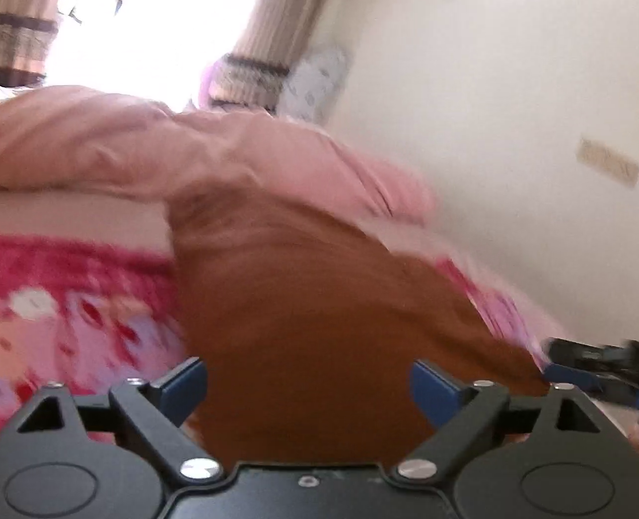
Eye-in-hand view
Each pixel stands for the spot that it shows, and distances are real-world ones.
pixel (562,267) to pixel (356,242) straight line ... 1148 mm.
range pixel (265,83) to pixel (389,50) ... 842 mm.
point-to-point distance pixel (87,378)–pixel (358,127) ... 2126 mm.
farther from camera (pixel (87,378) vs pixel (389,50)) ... Pixel (389,50).
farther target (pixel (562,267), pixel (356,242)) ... Pixel (562,267).
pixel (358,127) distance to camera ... 2126 mm.
